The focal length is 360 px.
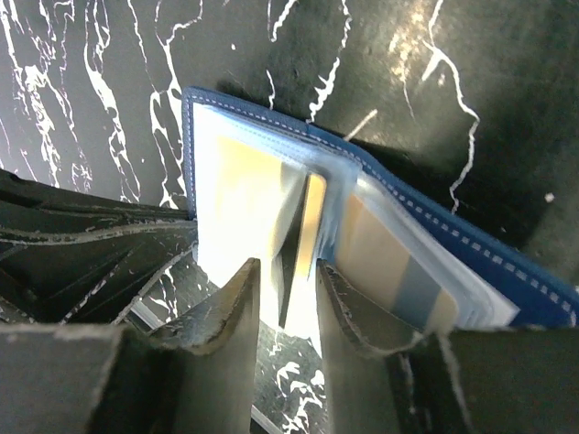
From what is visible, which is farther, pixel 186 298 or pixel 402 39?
pixel 186 298

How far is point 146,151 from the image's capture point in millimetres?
202

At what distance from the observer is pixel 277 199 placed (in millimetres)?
140

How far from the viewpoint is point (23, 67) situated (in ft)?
0.806

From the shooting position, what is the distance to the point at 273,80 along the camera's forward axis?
0.438 feet

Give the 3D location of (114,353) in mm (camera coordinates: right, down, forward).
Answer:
(-17, 13, 35)

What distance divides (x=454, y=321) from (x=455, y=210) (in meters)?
0.036

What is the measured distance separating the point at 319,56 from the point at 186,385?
10.6 centimetres

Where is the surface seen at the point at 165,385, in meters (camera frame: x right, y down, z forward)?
(-0.017, 0.023, 0.048)

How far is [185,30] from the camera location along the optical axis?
14.8 cm

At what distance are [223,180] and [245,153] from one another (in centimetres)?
2.0

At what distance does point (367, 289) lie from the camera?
0.123 m

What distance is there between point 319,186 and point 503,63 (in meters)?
0.063

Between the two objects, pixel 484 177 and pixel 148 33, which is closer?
pixel 484 177

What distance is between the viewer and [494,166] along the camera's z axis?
102mm

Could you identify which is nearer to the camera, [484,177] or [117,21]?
[484,177]

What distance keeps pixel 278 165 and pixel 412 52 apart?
0.187 ft

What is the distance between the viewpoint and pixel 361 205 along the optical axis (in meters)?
0.116

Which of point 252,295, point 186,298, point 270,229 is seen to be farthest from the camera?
point 186,298

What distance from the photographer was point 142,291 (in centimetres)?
17.3

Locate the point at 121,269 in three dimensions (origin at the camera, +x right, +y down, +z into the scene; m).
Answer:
(-0.076, 0.024, 0.162)

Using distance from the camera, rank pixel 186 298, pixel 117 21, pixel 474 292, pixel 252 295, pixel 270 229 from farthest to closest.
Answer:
pixel 186 298 → pixel 117 21 → pixel 270 229 → pixel 252 295 → pixel 474 292

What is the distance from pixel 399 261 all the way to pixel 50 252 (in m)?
0.126
